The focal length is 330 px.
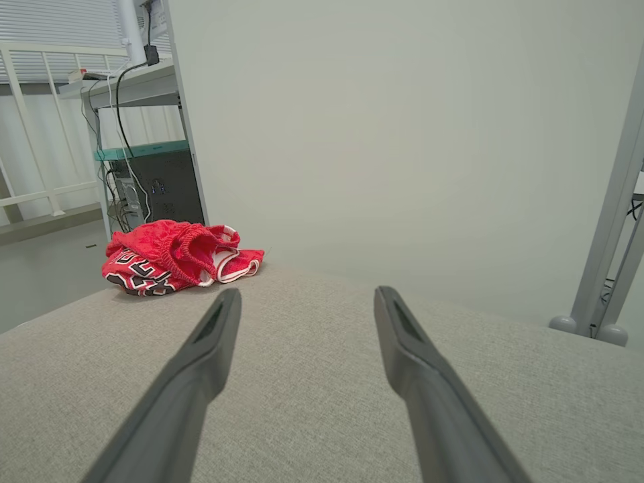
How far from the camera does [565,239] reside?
542mm

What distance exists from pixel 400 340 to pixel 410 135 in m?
0.601

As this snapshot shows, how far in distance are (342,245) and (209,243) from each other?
390mm

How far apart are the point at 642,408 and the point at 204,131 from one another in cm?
100.2

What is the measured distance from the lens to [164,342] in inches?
13.13

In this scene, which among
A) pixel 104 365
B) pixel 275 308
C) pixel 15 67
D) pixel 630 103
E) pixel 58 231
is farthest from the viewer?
pixel 58 231

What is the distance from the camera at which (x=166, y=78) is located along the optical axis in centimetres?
99.0

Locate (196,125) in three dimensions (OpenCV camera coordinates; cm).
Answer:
(-36.6, -33.6, 94.2)

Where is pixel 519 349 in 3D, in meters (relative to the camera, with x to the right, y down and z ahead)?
(0.184, 0.101, 0.320)

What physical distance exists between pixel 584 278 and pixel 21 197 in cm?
269.8

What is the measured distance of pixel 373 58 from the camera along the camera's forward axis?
61.3cm

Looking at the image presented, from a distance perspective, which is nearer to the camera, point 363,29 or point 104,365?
point 104,365

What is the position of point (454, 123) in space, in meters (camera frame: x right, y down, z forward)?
(0.223, -0.201, 0.575)

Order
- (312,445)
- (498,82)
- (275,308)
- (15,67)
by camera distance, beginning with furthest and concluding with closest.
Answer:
(15,67) → (498,82) → (275,308) → (312,445)

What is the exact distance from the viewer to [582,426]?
0.756 ft

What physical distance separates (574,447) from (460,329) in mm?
145

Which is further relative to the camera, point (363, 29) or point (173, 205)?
point (173, 205)

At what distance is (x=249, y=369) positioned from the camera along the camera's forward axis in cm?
28.7

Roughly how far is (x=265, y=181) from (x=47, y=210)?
6.848ft

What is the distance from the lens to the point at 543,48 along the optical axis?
1.568ft

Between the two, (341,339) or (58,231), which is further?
(58,231)

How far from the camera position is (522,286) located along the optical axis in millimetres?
602

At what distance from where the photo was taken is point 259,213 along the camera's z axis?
917 mm
